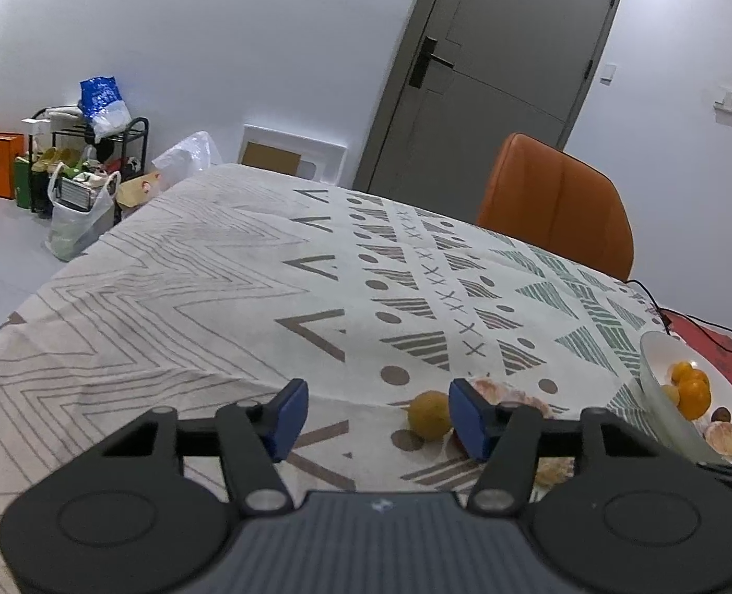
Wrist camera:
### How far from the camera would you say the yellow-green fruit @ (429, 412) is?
19.2 centimetres

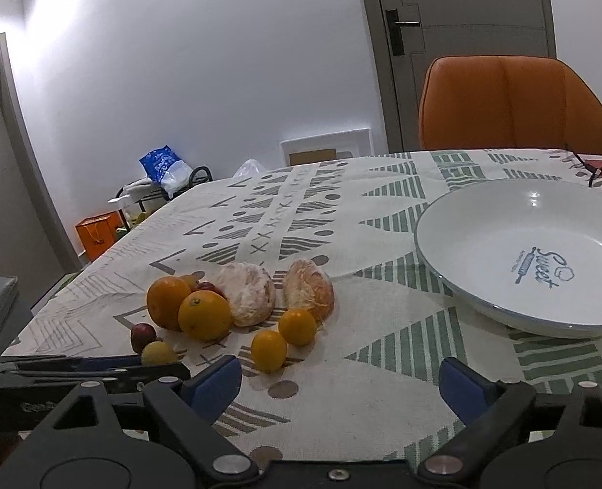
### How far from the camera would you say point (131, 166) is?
217.9 centimetres

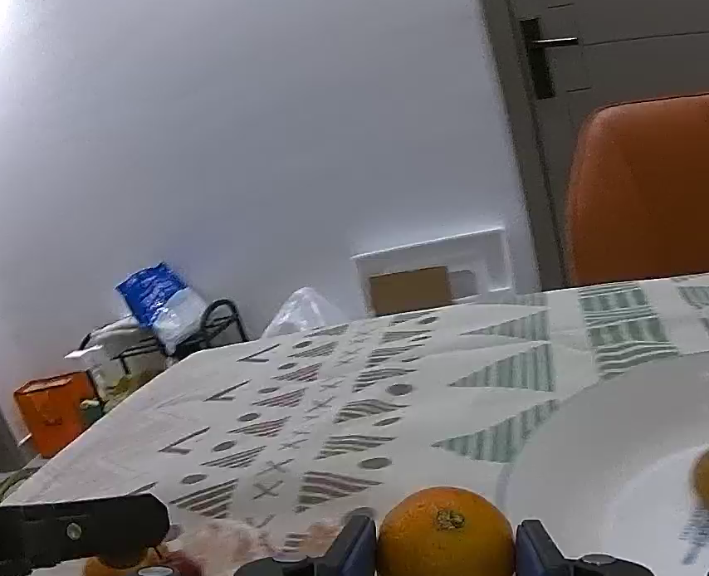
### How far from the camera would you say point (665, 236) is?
70.5 centimetres

